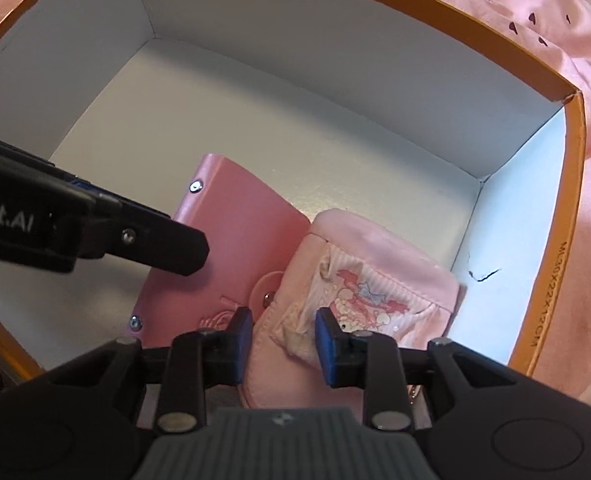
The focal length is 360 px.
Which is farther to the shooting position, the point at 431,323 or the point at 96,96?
the point at 96,96

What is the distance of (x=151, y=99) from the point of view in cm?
24.4

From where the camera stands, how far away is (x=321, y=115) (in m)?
0.243

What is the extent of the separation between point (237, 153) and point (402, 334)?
0.498ft

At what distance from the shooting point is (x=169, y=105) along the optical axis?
24.3cm

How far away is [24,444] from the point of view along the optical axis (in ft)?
0.134

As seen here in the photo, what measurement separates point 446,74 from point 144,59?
0.230 metres

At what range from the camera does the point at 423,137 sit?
227mm

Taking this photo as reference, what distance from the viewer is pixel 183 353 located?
8.3cm

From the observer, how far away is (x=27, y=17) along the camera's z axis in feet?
0.466

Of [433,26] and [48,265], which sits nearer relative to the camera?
[48,265]

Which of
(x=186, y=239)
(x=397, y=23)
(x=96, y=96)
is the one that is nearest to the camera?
(x=186, y=239)

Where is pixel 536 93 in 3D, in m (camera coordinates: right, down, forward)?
(0.121, -0.072, 0.142)

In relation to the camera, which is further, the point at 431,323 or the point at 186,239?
the point at 431,323

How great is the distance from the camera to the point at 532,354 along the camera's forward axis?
98 mm

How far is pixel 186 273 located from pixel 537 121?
0.622 feet

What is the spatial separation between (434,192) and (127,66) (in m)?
0.256

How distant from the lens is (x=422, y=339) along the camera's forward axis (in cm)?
16.9

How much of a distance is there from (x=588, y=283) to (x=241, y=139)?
24.9 centimetres

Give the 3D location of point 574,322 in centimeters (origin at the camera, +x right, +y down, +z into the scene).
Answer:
(17.0, 5.1, 16.9)

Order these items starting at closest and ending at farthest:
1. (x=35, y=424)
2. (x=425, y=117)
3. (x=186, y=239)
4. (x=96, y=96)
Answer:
(x=35, y=424) → (x=186, y=239) → (x=425, y=117) → (x=96, y=96)

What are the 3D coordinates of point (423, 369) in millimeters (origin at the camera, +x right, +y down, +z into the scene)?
(33, 33, 86)

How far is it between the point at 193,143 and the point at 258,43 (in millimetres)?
84
